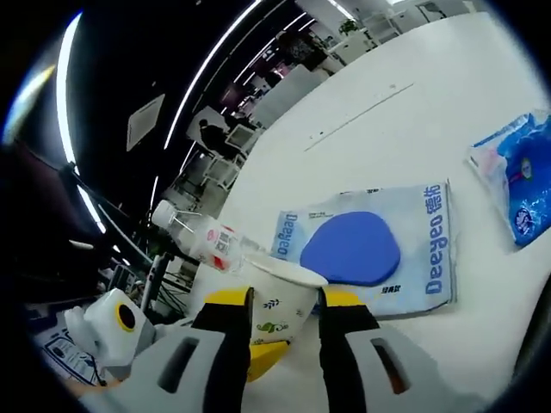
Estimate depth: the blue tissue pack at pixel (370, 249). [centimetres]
14 cm

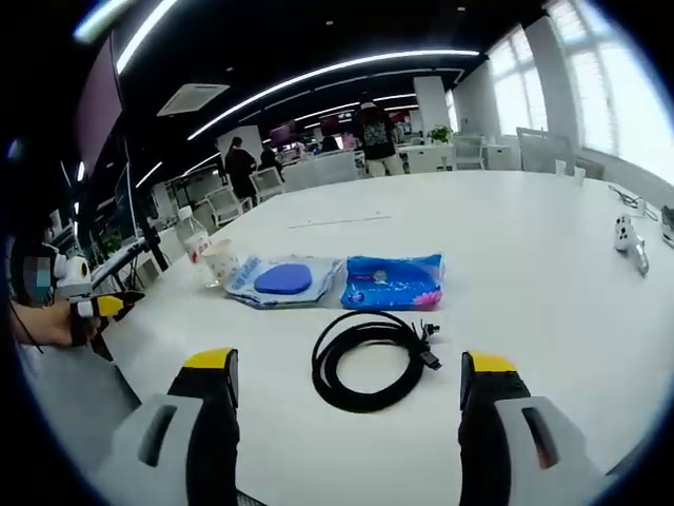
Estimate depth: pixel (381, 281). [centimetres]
30 cm

